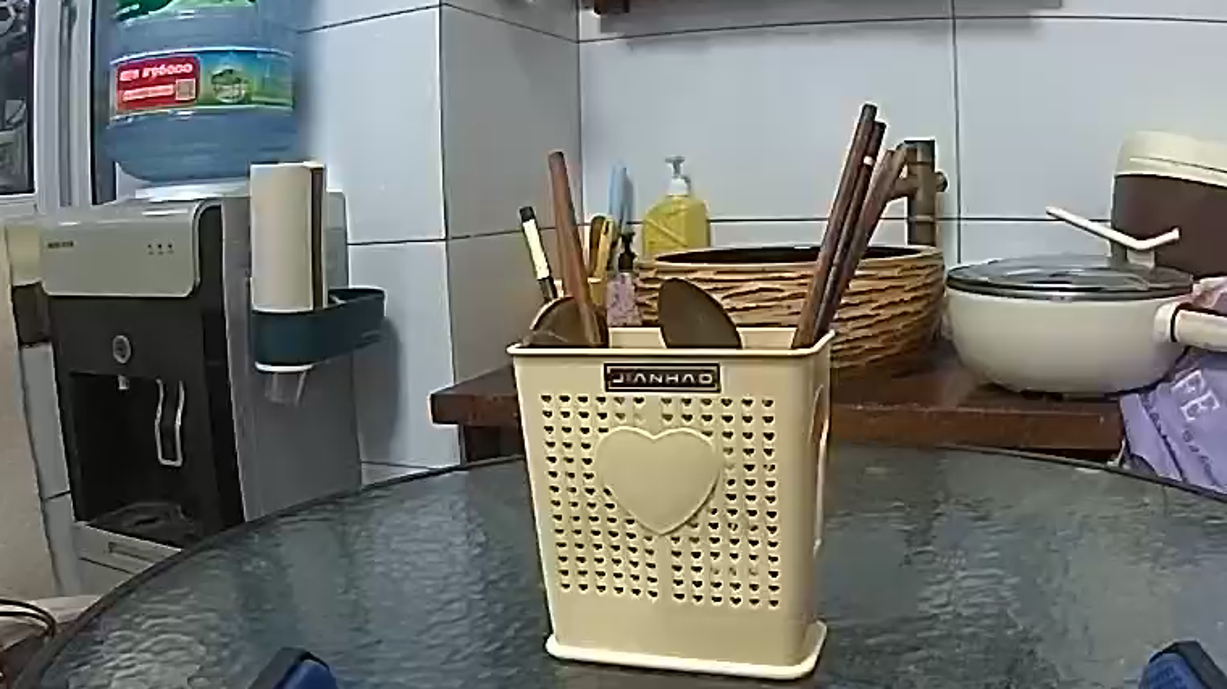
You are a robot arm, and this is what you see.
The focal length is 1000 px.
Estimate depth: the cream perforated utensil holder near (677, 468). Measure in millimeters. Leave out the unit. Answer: 438
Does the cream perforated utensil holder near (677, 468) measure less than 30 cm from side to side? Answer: yep
